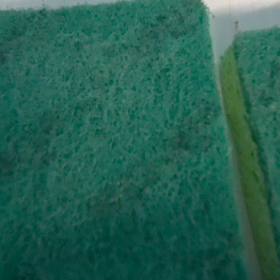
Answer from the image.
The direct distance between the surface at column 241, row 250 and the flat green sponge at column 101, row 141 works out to 4.4 cm.
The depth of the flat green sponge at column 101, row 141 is 9.9 cm.
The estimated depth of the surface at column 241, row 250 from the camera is 9.5 cm.
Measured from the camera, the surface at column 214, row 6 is 12.8 cm away.
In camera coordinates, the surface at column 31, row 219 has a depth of 9.5 cm.
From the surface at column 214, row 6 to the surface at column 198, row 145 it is 5.6 cm.
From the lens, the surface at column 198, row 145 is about 9.9 cm away.
